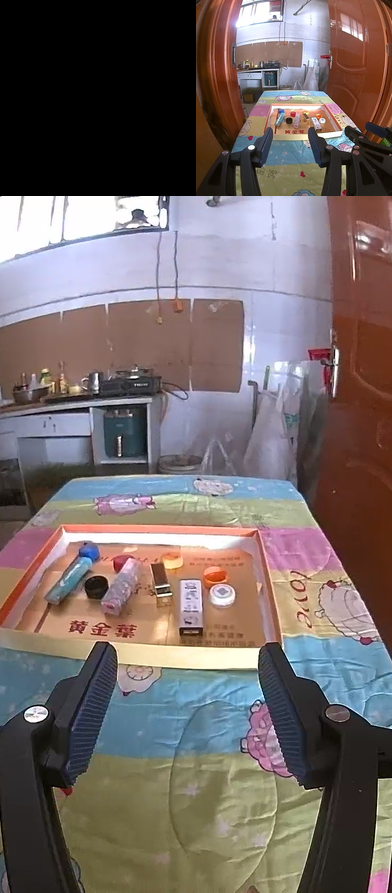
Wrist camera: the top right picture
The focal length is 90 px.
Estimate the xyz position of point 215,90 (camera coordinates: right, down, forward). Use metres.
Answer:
(-0.231, -0.029, 0.199)

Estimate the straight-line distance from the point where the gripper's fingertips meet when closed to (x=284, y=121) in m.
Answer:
0.276

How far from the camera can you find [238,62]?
1.991 meters

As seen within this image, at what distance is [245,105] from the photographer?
1834mm

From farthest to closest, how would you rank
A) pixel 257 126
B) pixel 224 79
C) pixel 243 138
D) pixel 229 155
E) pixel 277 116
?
1. pixel 277 116
2. pixel 257 126
3. pixel 243 138
4. pixel 224 79
5. pixel 229 155

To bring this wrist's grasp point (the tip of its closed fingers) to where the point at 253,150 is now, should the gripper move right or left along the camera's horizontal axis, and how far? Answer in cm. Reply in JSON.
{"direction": "left", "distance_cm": 3.2}

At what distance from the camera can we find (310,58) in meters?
2.155

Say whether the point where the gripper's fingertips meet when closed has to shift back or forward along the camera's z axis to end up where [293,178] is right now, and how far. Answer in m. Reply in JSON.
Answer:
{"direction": "forward", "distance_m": 0.045}

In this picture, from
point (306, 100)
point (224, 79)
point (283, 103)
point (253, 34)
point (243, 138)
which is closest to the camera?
point (224, 79)

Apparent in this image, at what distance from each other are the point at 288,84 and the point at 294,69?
0.405 m

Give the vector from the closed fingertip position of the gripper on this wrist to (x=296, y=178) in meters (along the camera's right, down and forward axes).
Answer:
(0.014, 0.163, 0.047)

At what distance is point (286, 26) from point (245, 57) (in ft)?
4.240

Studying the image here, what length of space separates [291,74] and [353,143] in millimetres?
2102

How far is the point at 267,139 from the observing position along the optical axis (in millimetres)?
91

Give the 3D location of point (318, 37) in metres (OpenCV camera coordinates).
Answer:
(0.633, -1.556, 1.937)

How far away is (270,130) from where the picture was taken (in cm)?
10.6

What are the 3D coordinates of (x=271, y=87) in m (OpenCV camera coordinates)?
(-0.466, -0.224, 1.905)

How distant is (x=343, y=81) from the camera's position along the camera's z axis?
855 millimetres

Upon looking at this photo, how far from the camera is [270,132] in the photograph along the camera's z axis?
0.104 m

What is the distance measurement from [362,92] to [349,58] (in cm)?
36.0

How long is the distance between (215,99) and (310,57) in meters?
2.284

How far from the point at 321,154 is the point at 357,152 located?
36mm

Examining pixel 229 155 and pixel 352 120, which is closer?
pixel 229 155

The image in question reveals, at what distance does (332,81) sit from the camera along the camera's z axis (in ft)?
3.617

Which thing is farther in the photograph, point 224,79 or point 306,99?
point 306,99

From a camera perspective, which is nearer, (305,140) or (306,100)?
(305,140)

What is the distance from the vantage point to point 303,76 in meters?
2.259
